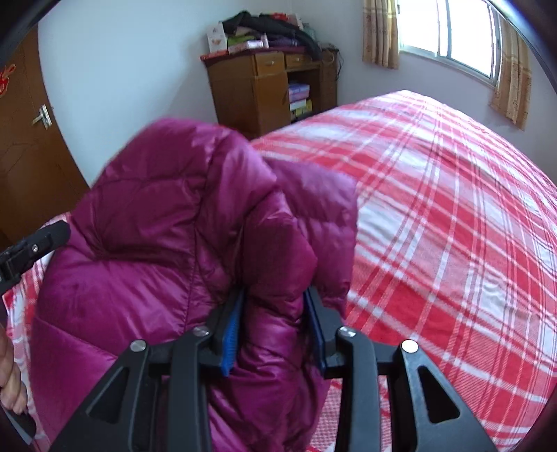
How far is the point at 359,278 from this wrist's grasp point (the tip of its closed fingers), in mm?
84

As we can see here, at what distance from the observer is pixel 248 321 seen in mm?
107

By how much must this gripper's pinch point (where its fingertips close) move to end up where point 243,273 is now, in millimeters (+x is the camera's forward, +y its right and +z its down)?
(-2, -18, -15)

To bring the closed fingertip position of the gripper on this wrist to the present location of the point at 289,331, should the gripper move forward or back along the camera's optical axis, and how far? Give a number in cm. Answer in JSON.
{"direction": "back", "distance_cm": 2.7}

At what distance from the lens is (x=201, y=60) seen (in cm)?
125.5

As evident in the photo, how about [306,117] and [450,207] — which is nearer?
[450,207]

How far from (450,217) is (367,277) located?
0.544ft

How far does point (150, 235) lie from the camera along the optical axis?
0.136 meters

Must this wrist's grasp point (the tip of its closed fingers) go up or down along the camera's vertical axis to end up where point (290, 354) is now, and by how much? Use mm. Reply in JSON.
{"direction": "down", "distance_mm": 22}

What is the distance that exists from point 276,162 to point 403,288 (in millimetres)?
152

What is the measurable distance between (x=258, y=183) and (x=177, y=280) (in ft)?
0.276

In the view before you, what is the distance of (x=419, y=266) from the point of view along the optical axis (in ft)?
0.562

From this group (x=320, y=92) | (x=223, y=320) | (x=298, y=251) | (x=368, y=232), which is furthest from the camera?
(x=320, y=92)

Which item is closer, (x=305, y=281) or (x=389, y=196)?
(x=305, y=281)

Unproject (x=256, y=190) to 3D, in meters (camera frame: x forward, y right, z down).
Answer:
(0.135, -0.010, -0.030)

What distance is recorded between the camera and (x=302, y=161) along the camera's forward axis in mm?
284

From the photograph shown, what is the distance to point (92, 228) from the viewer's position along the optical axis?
0.137 metres

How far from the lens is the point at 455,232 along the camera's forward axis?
0.631 feet

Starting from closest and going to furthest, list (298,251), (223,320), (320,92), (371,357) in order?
(371,357) → (223,320) → (298,251) → (320,92)

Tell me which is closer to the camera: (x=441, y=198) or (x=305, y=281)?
(x=305, y=281)

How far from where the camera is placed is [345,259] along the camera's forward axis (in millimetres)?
129

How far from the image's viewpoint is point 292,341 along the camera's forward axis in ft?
0.330

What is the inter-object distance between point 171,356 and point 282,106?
1.754m

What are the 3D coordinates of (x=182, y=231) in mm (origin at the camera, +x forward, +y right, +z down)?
(139, -61, -4)

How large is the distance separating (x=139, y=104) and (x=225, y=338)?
1.795m

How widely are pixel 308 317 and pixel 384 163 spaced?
0.277 metres

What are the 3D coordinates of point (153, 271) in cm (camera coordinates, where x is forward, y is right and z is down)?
(13.2, -8.3, 2.3)
